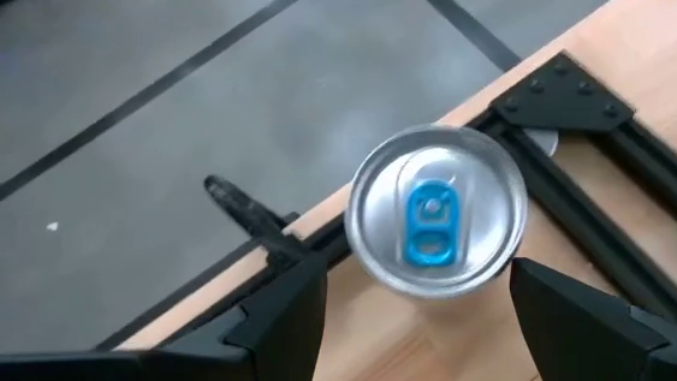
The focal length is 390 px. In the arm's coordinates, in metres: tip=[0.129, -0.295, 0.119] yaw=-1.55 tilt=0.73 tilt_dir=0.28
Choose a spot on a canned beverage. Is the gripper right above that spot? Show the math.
Canned beverage: at (437, 206)
Where the gripper would land: (429, 270)
Error right in the picture ≈ 0.003 m
Error up in the picture ≈ 0.018 m
Picture right, in the arm's axes = (cos(yaw), sin(yaw)) = (cos(-1.55), sin(-1.55)) = (0.021, -1.000)
Picture up, in the arm's axes = (-sin(yaw), cos(yaw)) = (1.000, 0.021)
Move = error right * picture right + error up * picture up = 0.003 * (0.021, -1.000) + 0.018 * (1.000, 0.021) = (0.018, -0.003) m
Goal = tip + move = (0.129, -0.295) + (0.018, -0.003) = (0.147, -0.298) m
Distance to move = sqrt(0.018^2 + (-0.003)^2) = 0.018 m
Lined up (within 0.02 m)? 0.018 < 0.02, so yes
